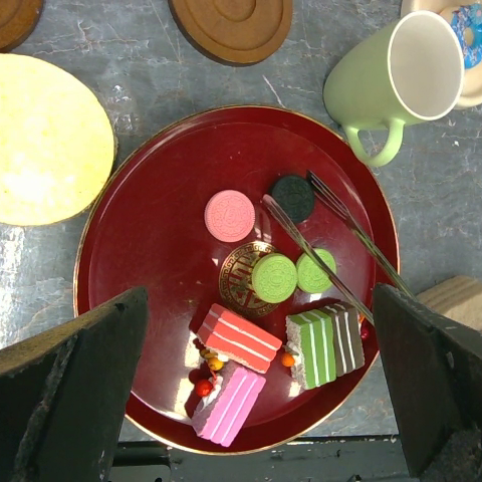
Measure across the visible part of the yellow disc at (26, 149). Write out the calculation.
Real size: about 10.5 cm
Endpoints: (26, 55), (26, 226)
Size in the image = 226 - 55 = 171 px
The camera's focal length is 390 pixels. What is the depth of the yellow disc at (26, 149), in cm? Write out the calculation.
Depth = focal length * real size / size in the image = 390 * 10.5 / 171 = 23.9 cm
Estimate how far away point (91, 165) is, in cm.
26.1
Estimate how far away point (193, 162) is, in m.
0.327
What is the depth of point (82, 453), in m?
0.096
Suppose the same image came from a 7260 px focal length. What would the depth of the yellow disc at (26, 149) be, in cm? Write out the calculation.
Depth = focal length * real size / size in the image = 7260 * 10.5 / 171 = 445.8 cm
